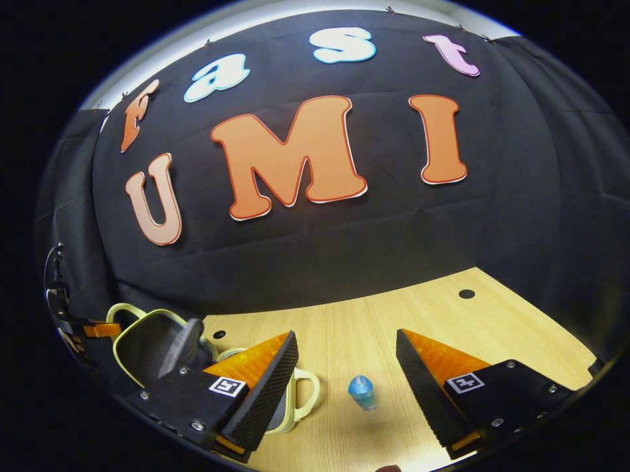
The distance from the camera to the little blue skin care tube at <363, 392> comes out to 21.6 centimetres.
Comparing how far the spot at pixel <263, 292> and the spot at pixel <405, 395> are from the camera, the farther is the spot at pixel <263, 292>.
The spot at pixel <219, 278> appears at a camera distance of 62.1 centimetres.
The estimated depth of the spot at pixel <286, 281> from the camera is 62.4 centimetres.
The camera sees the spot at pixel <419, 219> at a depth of 53.2 centimetres.
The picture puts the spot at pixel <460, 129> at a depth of 41.1 centimetres.
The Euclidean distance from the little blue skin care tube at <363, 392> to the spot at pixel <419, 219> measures 49.7 centimetres.
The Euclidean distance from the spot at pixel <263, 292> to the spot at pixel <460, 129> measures 81.6 centimetres.
